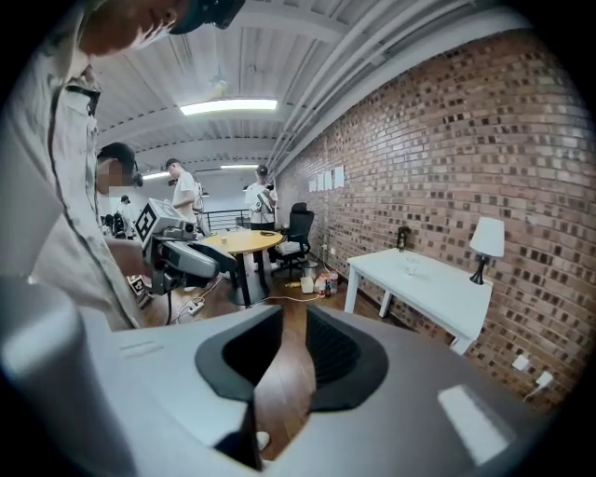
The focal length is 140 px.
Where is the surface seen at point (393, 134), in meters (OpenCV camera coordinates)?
(0.860, -0.924, 0.962)

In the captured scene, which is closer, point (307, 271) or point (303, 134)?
point (307, 271)

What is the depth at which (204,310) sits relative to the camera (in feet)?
4.431

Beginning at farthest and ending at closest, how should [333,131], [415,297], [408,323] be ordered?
[333,131] → [408,323] → [415,297]

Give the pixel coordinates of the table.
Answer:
(438, 289)

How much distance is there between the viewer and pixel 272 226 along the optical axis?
219.8 cm

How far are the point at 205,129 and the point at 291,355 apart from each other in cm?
435.9

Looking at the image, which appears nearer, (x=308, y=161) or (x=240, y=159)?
(x=308, y=161)

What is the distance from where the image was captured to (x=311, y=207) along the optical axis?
112.03 inches

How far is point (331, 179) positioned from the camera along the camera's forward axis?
2.032 metres

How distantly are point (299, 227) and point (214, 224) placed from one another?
3620 millimetres

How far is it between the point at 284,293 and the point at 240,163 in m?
4.406

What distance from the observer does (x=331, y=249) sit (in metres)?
2.250

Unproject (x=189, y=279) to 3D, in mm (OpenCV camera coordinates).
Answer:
(-200, 78, 216)

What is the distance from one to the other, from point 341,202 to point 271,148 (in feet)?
10.094

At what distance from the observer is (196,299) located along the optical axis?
1.506 metres

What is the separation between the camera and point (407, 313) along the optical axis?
39.65 inches

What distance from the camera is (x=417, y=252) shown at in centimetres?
94.0

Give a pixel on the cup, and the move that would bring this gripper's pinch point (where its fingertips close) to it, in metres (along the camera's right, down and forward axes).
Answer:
(412, 263), offset (0.616, 0.088, 0.522)
